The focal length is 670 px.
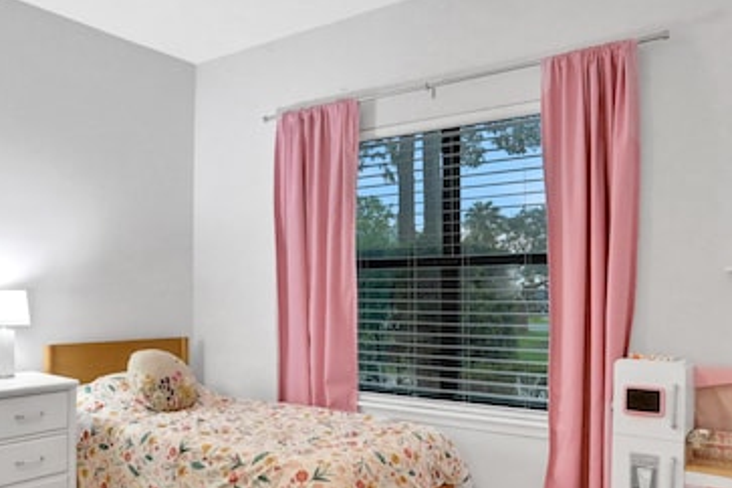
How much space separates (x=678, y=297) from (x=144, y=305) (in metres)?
3.13

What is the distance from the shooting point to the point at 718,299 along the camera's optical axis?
2864 mm

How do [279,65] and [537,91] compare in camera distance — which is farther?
[279,65]

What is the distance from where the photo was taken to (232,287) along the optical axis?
4460 millimetres

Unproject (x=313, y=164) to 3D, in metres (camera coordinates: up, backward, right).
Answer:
(0.46, -4.00, -0.32)

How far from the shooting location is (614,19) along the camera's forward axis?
3.21 meters

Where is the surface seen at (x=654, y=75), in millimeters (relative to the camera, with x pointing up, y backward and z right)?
(727, -3072, 1254)

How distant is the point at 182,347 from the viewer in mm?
4465

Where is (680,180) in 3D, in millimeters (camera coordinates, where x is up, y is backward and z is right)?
(263, -2977, 1339)

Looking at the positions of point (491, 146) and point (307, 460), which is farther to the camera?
point (491, 146)

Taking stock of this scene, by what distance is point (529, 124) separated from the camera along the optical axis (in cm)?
350

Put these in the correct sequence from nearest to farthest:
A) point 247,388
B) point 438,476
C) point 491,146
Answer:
point 438,476 < point 491,146 < point 247,388

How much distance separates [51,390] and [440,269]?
211cm

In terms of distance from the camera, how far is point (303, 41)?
4.24 metres

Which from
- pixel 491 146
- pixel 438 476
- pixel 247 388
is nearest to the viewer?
pixel 438 476

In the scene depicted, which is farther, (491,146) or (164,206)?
(164,206)

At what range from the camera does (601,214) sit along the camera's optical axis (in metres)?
3.07

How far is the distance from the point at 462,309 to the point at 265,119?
1.77m

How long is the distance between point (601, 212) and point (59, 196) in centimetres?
298

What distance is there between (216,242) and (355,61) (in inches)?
60.3

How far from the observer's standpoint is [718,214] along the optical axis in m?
2.89

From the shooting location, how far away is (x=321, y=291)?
390 cm

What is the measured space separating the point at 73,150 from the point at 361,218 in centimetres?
178
